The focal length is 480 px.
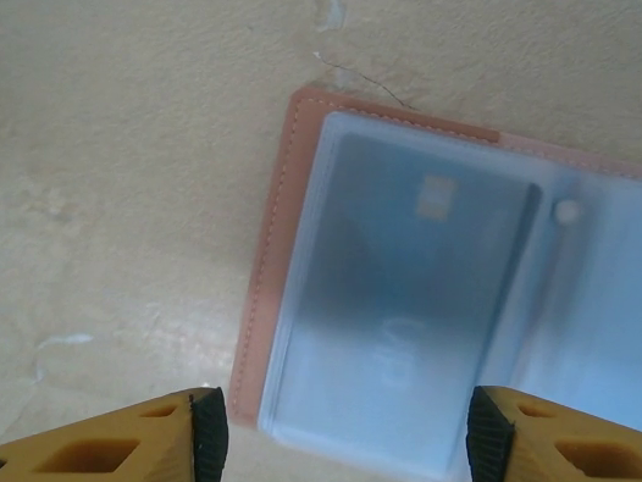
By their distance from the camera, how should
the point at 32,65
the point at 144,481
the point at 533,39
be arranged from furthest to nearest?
the point at 32,65 > the point at 533,39 > the point at 144,481

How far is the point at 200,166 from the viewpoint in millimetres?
146

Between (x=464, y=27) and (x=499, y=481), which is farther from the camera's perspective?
(x=464, y=27)

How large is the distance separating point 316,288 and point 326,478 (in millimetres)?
66

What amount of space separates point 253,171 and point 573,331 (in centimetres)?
10.1

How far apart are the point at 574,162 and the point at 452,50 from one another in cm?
4.5

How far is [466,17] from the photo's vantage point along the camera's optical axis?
0.415 feet

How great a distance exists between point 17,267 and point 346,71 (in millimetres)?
124

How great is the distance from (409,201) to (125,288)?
0.095 meters

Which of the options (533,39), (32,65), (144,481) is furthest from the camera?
(32,65)

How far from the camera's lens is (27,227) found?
16.0cm

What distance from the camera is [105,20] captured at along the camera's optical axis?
0.474ft

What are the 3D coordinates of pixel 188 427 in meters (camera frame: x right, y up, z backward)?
(-0.021, -0.030, -0.077)

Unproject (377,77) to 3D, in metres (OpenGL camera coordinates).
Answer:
(0.016, 0.046, -0.133)

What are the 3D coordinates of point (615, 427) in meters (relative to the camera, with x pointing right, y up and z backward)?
(0.045, -0.029, -0.071)

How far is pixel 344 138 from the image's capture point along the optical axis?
0.412ft

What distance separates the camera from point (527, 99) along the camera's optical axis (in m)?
0.127

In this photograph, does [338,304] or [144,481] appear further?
[338,304]

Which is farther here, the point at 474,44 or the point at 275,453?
the point at 275,453

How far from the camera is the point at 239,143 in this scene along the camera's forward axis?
0.469ft

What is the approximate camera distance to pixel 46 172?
0.510 feet

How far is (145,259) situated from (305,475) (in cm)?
8.6

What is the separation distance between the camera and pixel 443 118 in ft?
0.431
